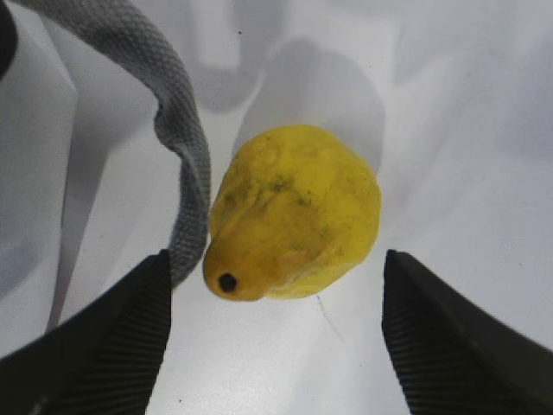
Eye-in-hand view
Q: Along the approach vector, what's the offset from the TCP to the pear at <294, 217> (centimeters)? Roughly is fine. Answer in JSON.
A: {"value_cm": 4}
